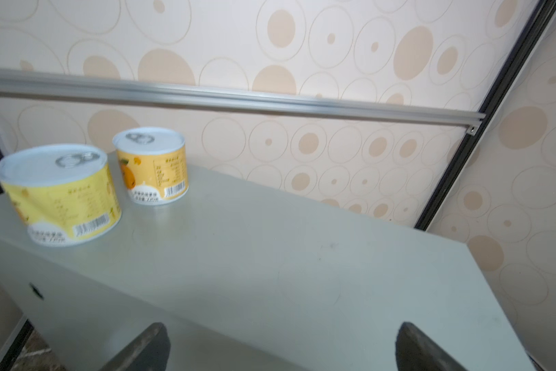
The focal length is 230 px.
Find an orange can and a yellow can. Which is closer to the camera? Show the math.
Orange can: pixel (153, 167), depth ≈ 25.4 cm
Yellow can: pixel (62, 192), depth ≈ 18.9 cm
Comparison: 18.9 < 25.4
Answer: yellow can
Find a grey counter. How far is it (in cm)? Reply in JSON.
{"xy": [276, 256], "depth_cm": 23.9}
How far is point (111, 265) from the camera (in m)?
0.203
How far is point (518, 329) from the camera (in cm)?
65.2
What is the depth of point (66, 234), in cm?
20.7
